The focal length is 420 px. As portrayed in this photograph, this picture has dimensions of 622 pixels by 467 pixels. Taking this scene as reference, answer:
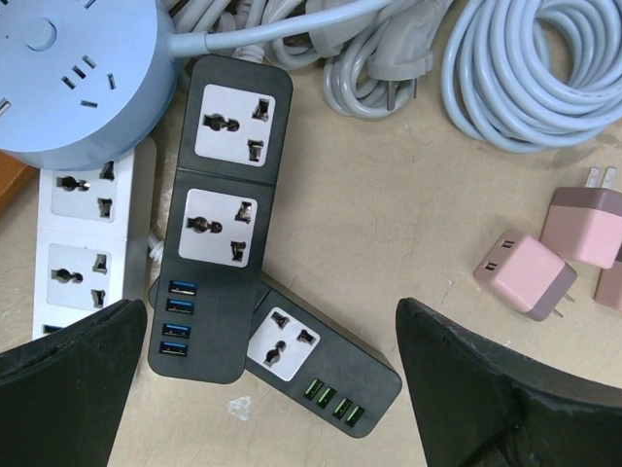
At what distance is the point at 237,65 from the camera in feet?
0.640

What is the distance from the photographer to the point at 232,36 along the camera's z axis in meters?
0.191

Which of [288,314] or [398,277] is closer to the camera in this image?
[288,314]

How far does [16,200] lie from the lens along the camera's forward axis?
0.242m

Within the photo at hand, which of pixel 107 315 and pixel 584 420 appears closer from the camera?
pixel 584 420

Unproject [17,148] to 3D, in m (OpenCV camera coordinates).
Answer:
(-0.127, -0.037, 0.174)

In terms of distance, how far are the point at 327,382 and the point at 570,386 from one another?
188 millimetres

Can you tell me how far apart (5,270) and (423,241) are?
26.4cm

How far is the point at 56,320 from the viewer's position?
219 millimetres

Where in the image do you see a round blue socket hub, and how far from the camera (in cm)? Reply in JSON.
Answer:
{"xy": [43, 73], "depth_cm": 17.7}

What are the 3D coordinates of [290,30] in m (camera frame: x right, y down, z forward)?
(-0.010, -0.093, 0.193)

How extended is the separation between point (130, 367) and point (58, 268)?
0.115m

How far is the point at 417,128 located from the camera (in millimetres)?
273

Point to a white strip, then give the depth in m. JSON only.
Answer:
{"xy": [82, 243], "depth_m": 0.213}

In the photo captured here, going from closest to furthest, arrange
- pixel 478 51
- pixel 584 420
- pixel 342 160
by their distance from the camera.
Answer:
pixel 584 420, pixel 478 51, pixel 342 160

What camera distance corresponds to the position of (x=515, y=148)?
0.265m

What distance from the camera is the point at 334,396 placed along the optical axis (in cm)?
25.0

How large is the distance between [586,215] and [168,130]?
25.7cm

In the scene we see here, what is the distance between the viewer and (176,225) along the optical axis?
0.651 ft
